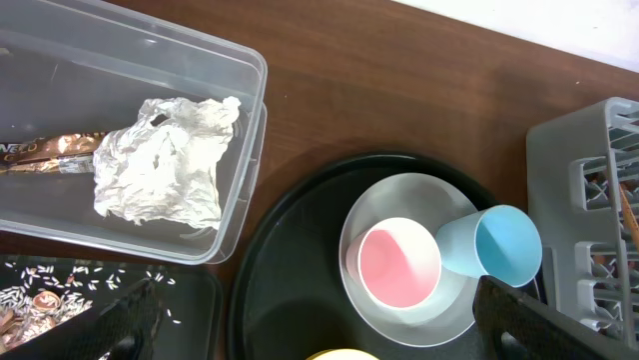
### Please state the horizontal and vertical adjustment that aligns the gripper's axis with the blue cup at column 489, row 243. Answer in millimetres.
181 millimetres right, 140 millimetres down

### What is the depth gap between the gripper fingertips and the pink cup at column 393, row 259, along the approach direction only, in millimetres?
163 millimetres

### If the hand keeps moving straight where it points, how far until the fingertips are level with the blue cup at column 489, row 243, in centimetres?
21.0 centimetres

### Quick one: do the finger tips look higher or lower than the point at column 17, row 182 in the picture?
lower

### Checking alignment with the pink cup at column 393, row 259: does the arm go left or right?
right

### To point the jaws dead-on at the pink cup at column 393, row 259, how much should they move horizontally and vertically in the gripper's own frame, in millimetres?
67 millimetres right, 122 millimetres down

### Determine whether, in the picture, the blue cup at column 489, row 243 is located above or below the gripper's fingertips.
above

